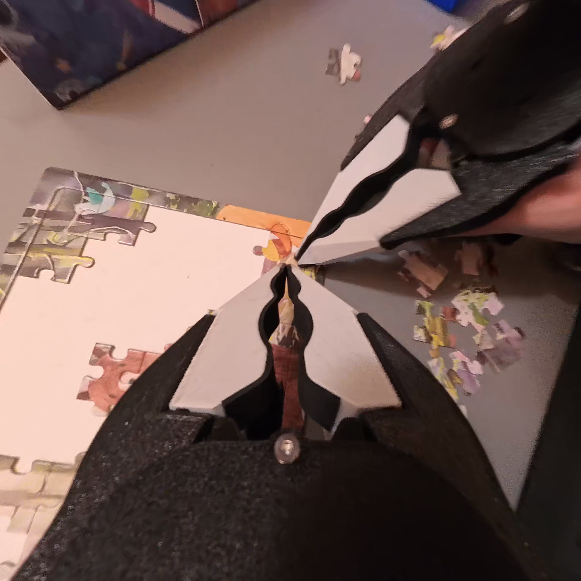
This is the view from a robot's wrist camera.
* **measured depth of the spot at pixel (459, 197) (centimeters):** 10.8
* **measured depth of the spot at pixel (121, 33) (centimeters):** 19.0
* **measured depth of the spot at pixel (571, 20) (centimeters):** 8.8
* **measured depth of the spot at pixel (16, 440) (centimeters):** 14.0
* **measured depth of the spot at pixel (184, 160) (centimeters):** 19.5
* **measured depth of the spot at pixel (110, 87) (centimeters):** 20.2
